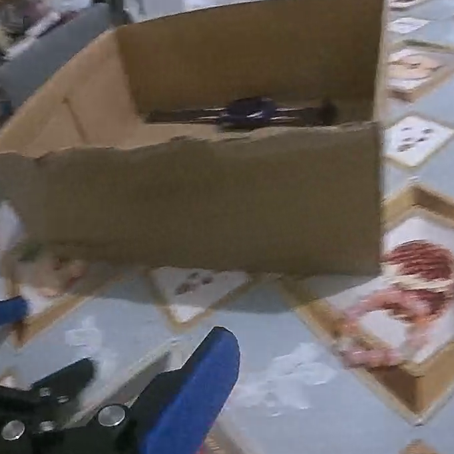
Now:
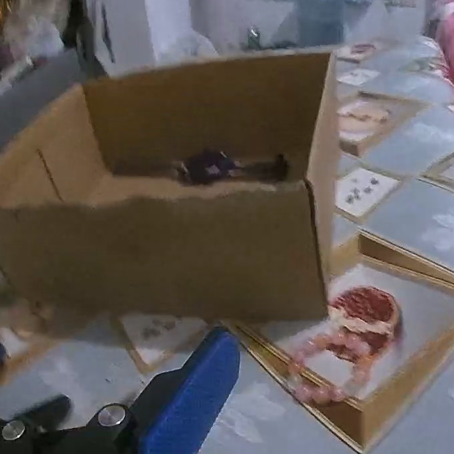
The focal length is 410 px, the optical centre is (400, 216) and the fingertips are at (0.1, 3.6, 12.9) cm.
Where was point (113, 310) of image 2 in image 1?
[145, 264]
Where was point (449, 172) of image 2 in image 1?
out of view
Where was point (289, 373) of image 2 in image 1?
[340, 333]
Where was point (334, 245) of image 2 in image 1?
[386, 196]
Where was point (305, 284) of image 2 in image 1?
[357, 237]
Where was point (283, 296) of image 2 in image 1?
[333, 249]
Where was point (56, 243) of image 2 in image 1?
[84, 193]
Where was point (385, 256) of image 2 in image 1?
[442, 209]
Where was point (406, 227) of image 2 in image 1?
out of view
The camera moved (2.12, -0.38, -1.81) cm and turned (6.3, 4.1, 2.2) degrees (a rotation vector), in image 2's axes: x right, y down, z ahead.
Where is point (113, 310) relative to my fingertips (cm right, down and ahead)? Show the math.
In image 1: (145, 264)
Lens distortion: too large to triangulate
Estimated depth ≈ 25.5 cm
Right of the camera ≈ -22.2 cm
Down from the camera ≈ 7.3 cm
Offset = (right, down, depth) − fingertips = (-22.2, 7.3, 25.5) − (0.1, 3.6, 12.9) = (-22.3, 3.7, 12.6) cm
Between the fingers? no
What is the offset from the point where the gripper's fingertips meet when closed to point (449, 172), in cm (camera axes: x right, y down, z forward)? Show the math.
In image 1: out of view, so can't triangulate
Estimated depth ≈ 37.8 cm
Right of the camera ≈ 4.6 cm
Down from the camera ≈ -4.2 cm
Offset = (right, down, depth) − fingertips = (4.6, -4.2, 37.8) − (0.1, 3.6, 12.9) = (4.5, -7.8, 24.9) cm
Between the fingers? no
